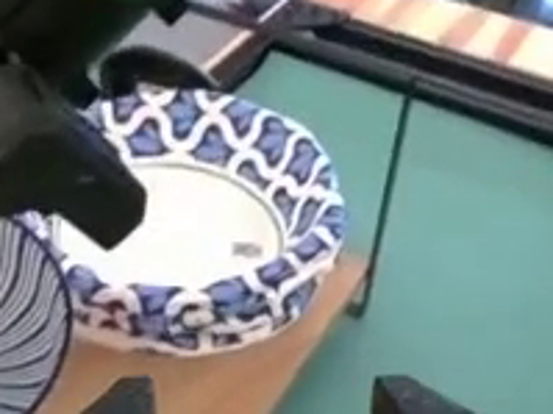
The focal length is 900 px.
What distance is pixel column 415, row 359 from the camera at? 0.581 metres
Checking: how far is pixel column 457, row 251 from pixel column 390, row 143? 0.125 metres
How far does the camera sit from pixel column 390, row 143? 0.749 metres
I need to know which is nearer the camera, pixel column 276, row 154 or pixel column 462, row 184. pixel column 276, row 154
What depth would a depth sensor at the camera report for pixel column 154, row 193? 0.574 metres
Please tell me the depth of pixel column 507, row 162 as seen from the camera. 0.748 metres
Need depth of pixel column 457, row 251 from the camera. 0.664 metres
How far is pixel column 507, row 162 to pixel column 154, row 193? 0.315 metres
